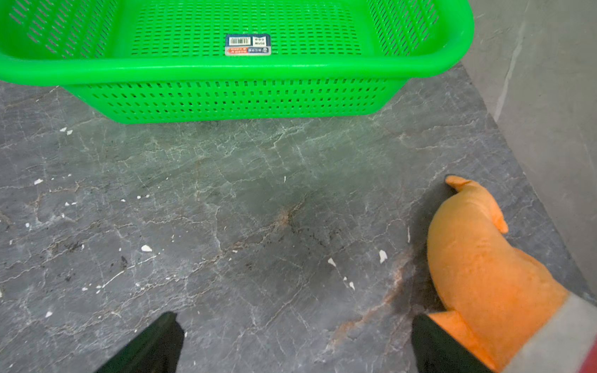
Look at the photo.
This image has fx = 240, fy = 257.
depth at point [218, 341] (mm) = 181
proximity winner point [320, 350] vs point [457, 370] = point [457, 370]
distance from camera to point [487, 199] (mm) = 212
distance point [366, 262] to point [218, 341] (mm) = 134
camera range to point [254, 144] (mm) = 245
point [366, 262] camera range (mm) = 211
